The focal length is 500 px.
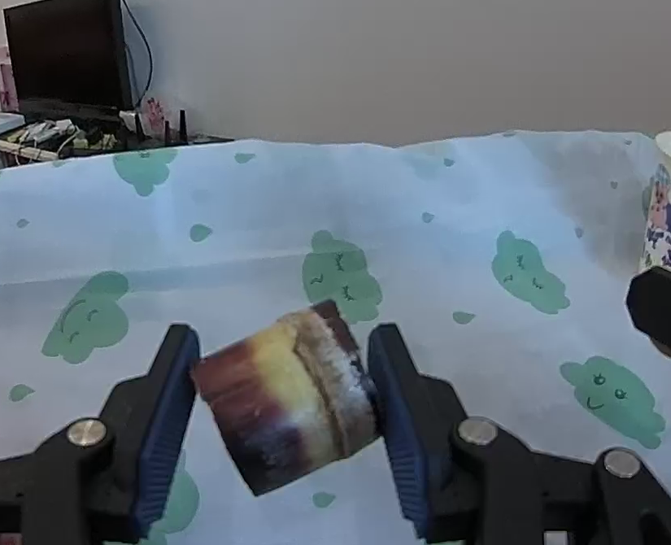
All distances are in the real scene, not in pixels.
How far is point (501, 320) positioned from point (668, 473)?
0.423ft

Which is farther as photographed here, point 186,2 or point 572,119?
point 186,2

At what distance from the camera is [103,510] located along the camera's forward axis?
65 millimetres

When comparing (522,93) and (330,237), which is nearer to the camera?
(330,237)

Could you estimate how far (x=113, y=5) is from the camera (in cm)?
133.3

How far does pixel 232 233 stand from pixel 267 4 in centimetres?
122.1

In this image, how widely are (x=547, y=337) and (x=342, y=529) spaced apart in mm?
154

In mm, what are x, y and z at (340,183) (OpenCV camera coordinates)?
(3, -56, 313)

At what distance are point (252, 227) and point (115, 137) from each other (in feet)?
4.570

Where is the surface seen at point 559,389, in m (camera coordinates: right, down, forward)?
(0.110, 0.059, 0.222)

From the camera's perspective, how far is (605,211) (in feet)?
1.079

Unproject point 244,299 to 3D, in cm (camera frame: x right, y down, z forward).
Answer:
(-5.1, 1.6, 27.6)

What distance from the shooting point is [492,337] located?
0.258 meters

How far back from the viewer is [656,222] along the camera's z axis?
0.876 ft

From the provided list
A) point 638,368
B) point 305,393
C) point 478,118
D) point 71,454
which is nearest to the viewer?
point 71,454

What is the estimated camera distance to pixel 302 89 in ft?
4.437

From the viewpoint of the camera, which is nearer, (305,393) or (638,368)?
(305,393)

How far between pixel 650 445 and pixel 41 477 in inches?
9.09

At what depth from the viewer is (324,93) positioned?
133.3cm

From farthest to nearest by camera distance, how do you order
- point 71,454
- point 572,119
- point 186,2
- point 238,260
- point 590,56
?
point 186,2 → point 572,119 → point 590,56 → point 238,260 → point 71,454

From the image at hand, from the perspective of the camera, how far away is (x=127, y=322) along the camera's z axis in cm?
25.6

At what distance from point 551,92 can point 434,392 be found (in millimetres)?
1192

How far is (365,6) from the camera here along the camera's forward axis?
1.156m
